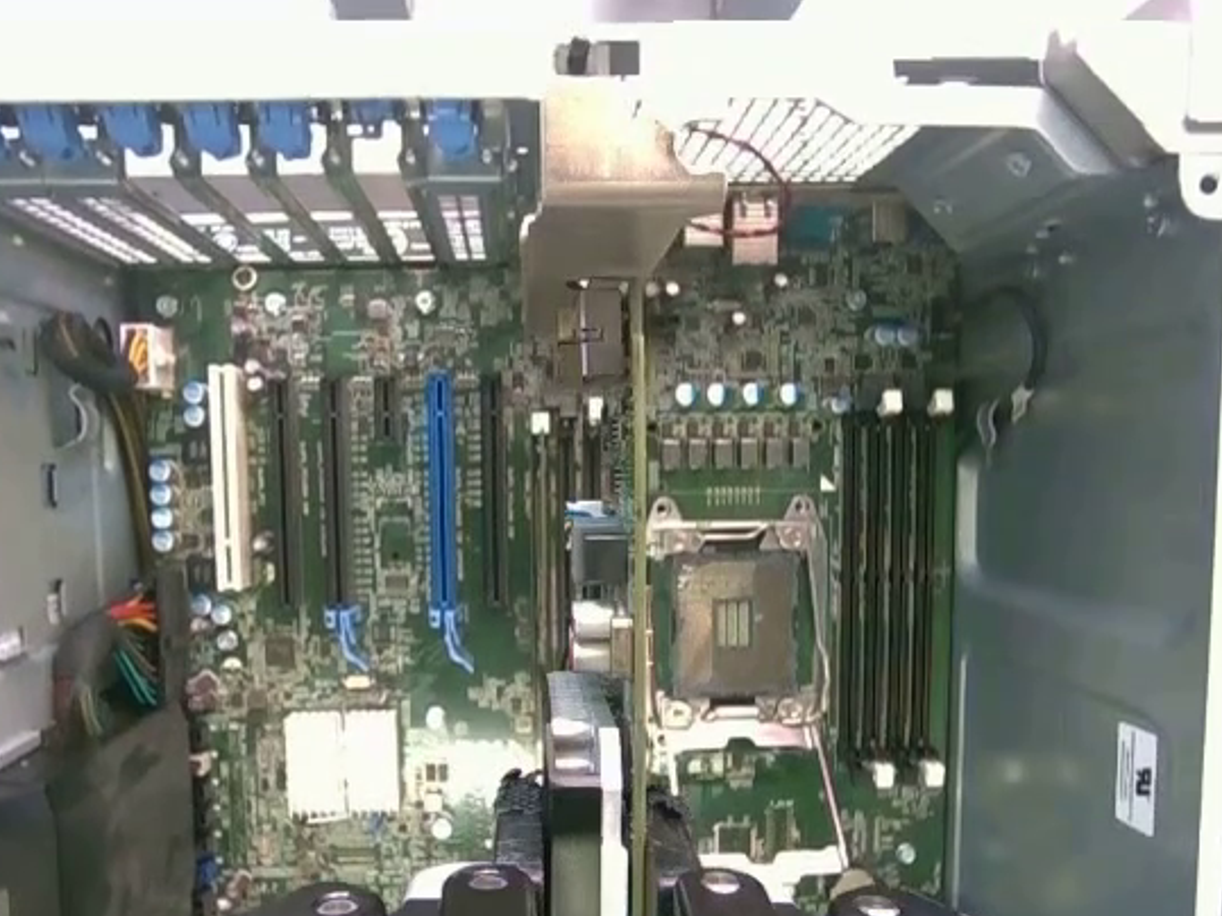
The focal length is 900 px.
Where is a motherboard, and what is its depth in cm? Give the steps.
Pixel: (352, 436)
Edges: (192, 607), (949, 547)
Size in pixels = √((949 − 192)² + (607 − 547)²) = 759 px
Physical size ≈ 30.4 cm
Distance = focal length × physical size / size in pixels = 900 × 30.4 / 759 = 36.0 cm
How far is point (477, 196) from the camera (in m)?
0.256
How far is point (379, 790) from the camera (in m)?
0.358
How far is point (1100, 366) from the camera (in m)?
0.268
